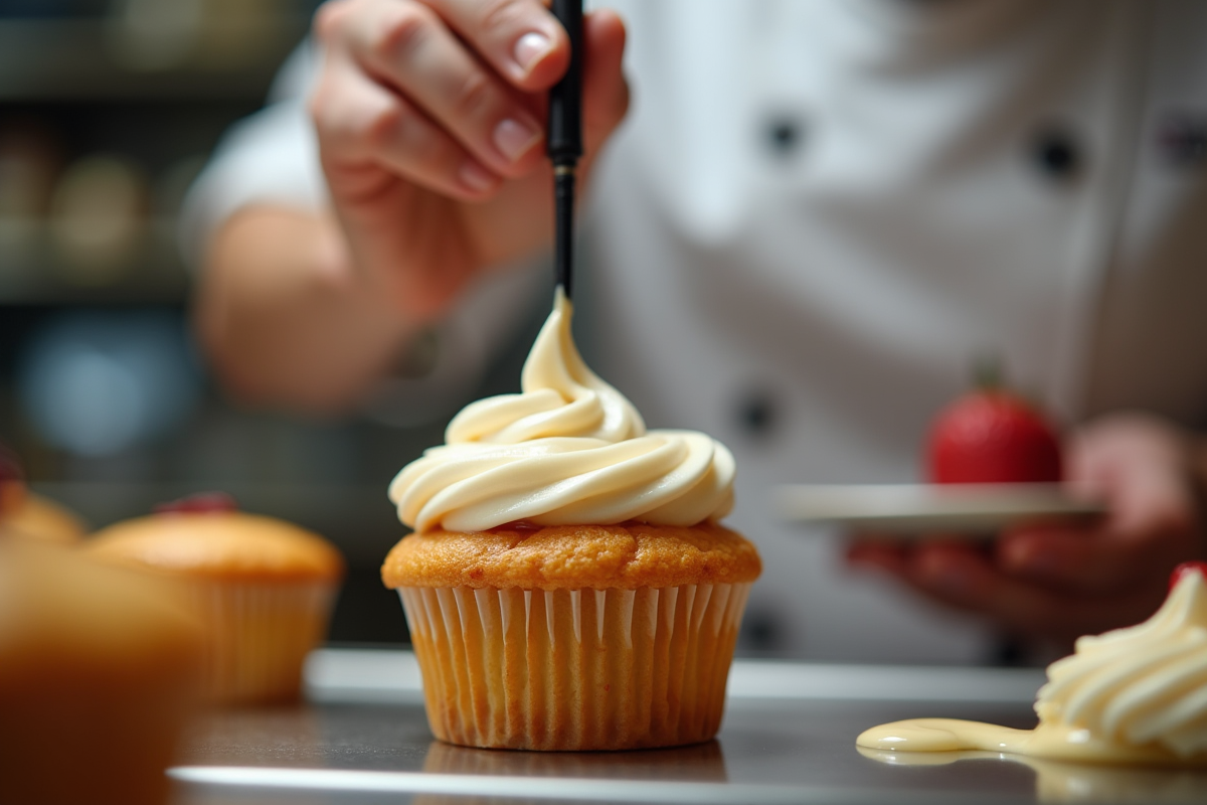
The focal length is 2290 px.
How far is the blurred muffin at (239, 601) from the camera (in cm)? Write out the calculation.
Edges: (147, 515), (295, 699)
True size: about 5.0 cm
Apparent size = sqrt((295 - 147)^2 + (699 - 515)^2) = 236 px
Distance from the camera = focal length * true size / apparent size = 2290 * 5.0 / 236 = 48.5 cm
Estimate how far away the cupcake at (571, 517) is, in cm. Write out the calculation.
Edges: (563, 289), (563, 749)
True size: about 7.8 cm
Apparent size = 749 - 289 = 460 px
Distance from the camera = focal length * true size / apparent size = 2290 * 7.8 / 460 = 38.8 cm
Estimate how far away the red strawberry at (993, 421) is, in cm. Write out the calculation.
Edges: (925, 454), (1061, 455)
True size: about 3.1 cm
Apparent size = sqrt((1061 - 925)^2 + (455 - 454)^2) = 136 px
Distance from the camera = focal length * true size / apparent size = 2290 * 3.1 / 136 = 52.2 cm
